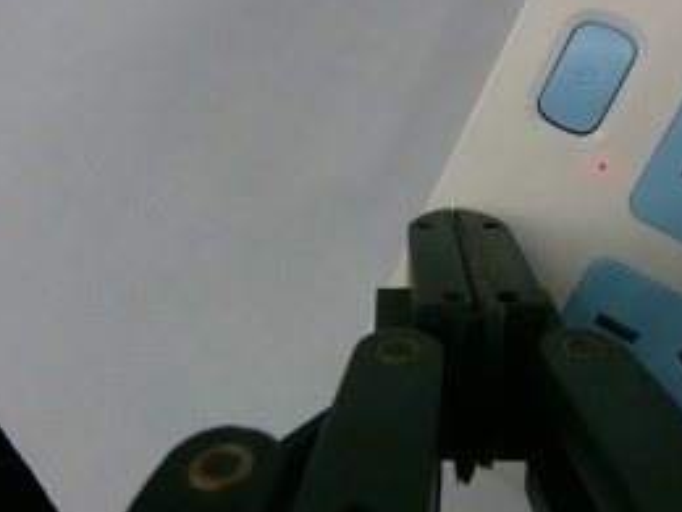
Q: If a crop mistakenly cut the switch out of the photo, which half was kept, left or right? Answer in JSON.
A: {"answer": "left"}
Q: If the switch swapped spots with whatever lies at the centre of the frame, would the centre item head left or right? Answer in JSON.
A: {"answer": "right"}
